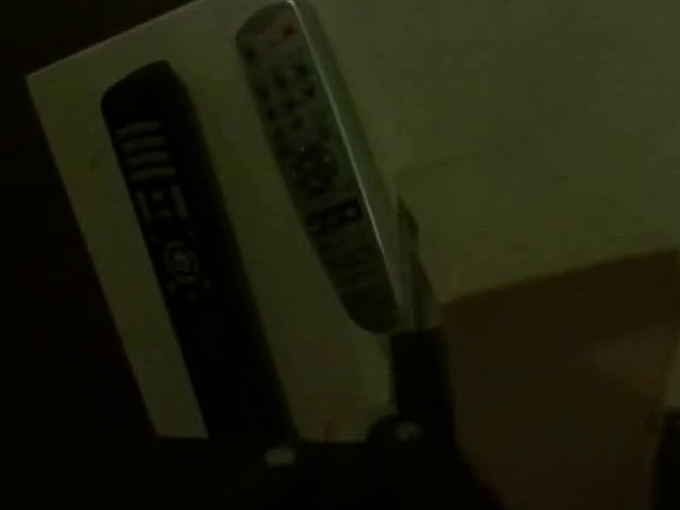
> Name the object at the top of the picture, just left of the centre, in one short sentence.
It is a silver-grey remote control with dark buttons.
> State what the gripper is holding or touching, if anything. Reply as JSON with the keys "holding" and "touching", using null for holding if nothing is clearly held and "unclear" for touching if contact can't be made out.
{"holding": null, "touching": "unclear"}
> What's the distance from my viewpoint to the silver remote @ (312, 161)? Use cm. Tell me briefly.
That's 42.9 centimetres.
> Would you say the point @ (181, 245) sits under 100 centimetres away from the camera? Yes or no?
Yes
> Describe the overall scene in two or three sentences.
In a very dim, greenish view, two remote controls lie side by side on a pale, flat surface. One is black and the other is silver-grey with dark buttons. Dark gripper parts show along the bottom edge, and a reddish-brown shape fills the lower right.
